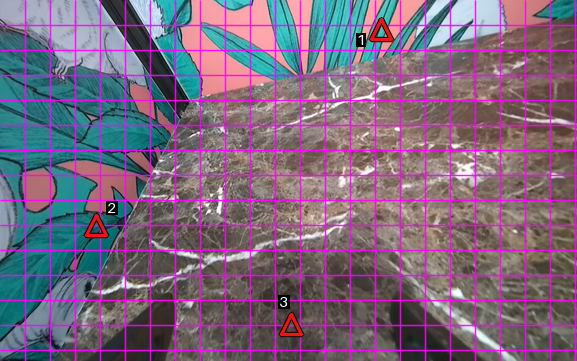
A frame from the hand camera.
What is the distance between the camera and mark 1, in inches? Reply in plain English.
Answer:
Approximately 14.9 inches.
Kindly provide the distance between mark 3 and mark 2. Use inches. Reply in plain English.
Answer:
Just about 12.0 inches.
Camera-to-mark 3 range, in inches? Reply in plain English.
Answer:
Mark 3 sits about 6.8 inches away.
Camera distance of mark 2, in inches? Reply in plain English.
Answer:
The camera is 11.8 inches from mark 2.
